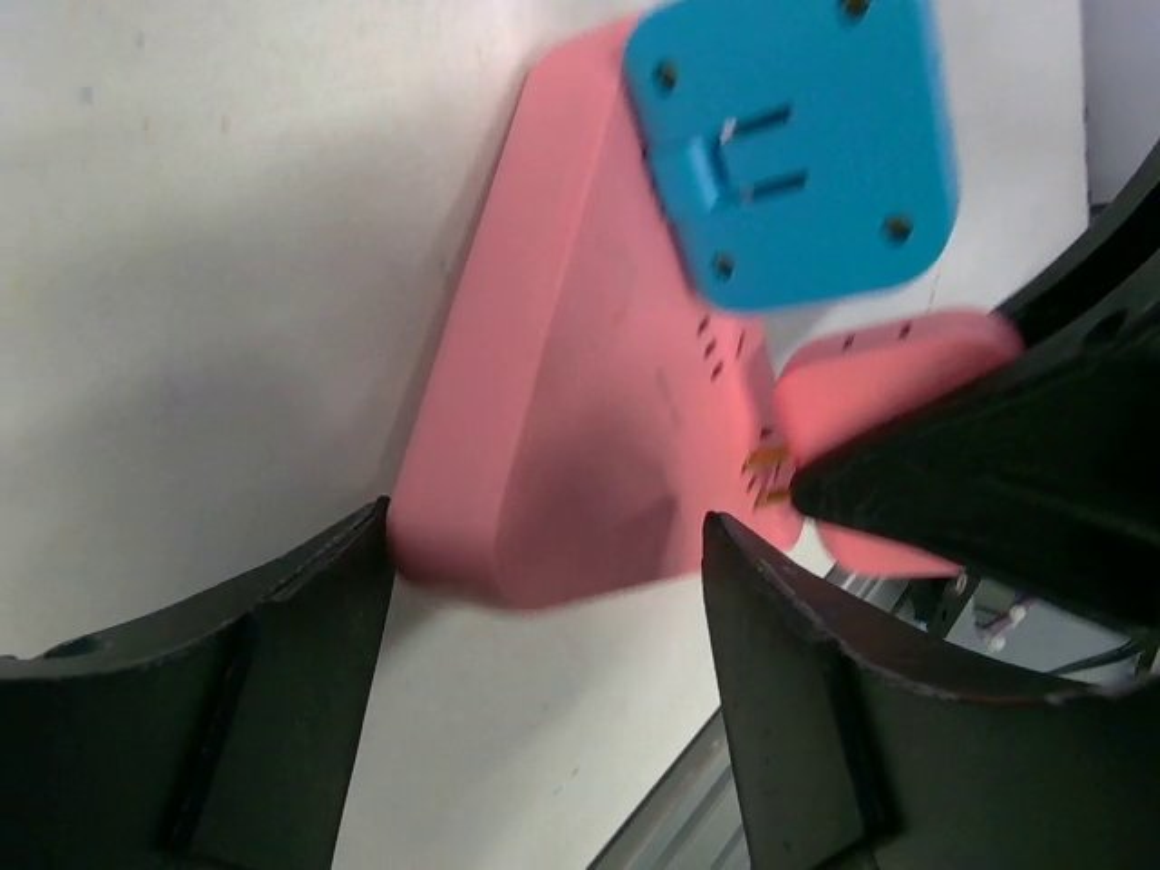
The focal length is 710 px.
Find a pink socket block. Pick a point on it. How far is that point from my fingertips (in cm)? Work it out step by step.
Where the fingertips would meet: pixel (549, 524), depth ≈ 14.9 cm
Pink socket block: pixel (593, 415), depth ≈ 13.8 cm
Forward = object depth - fingertip depth = 13.8 - 14.9 = -1.1 cm
Right of the fingertips ≈ 0.9 cm
Down from the fingertips ≈ -2.2 cm
Total distance = sqrt(forward^2 + right^2 + down^2) = sqrt((-1.1)^2 + 0.9^2 + (-2.2)^2) = 2.6 cm
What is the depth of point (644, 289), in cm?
15.1
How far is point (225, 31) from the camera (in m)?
0.130
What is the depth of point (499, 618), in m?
0.187
